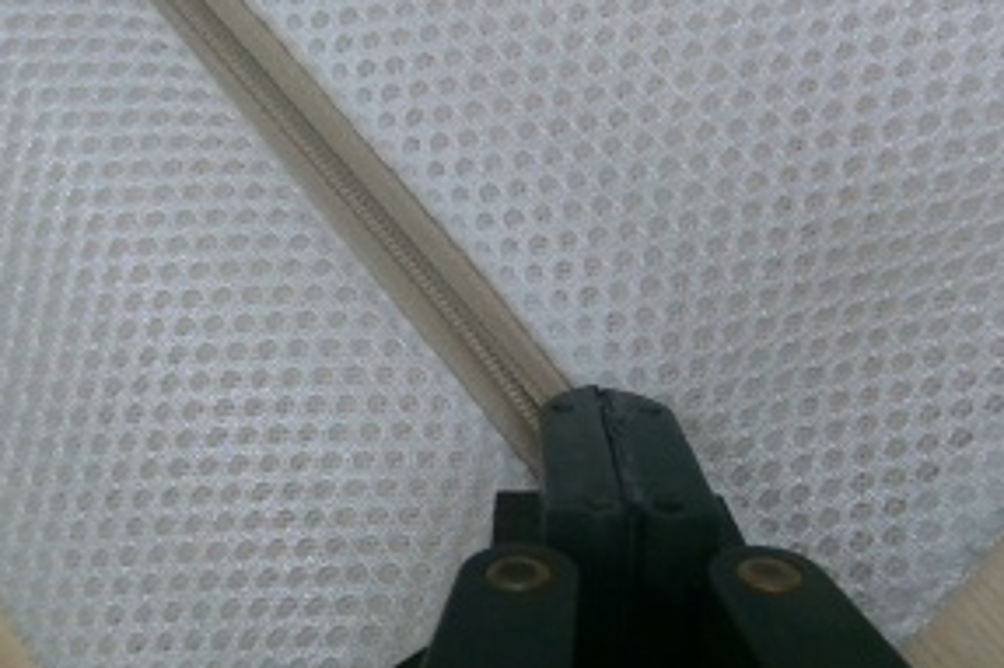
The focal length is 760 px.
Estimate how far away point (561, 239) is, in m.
0.116
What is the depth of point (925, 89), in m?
0.109
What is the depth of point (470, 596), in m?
0.066
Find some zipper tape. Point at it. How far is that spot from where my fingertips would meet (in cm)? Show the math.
Where the fingertips would meet: at (594, 453), depth ≈ 11.2 cm
Zipper tape: at (355, 201), depth ≈ 12.0 cm
Ahead = object depth - fingertip depth = 12.0 - 11.2 = 0.8 cm
Right of the fingertips ≈ -3.7 cm
Down from the fingertips ≈ -3.9 cm
Distance = sqrt(ahead^2 + right^2 + down^2) = sqrt(0.8^2 + (-3.7)^2 + (-3.9)^2) = 5.4 cm
